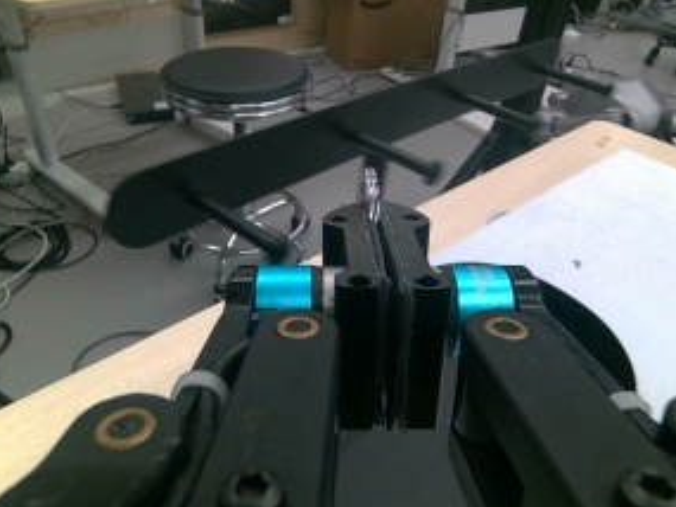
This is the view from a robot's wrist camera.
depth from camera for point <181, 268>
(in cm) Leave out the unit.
139
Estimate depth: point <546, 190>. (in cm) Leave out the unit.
57
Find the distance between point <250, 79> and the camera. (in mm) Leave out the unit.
1035
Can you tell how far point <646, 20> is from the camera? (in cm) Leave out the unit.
365
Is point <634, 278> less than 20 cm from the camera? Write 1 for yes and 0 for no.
0
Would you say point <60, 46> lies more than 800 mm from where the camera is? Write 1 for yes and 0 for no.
1
